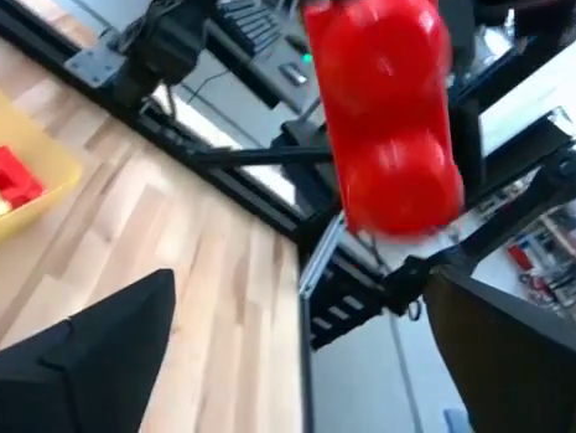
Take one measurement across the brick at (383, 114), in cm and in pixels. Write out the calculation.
Actual size ≈ 2.6 cm
Endpoints: (328, 126), (447, 102)
Apparent size = √((447 - 328)² + (126 - 102)²) = 121 px
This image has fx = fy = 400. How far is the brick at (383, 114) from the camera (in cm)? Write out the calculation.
Distance from the camera = focal length × actual size / apparent size = 400 × 2.6 / 121 = 8.6 cm
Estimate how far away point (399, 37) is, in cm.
8.0
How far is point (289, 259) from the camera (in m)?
0.652
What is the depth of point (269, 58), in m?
1.054
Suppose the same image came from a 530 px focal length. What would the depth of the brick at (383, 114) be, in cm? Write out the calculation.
Distance from the camera = focal length × actual size / apparent size = 530 × 2.6 / 121 = 11.4 cm
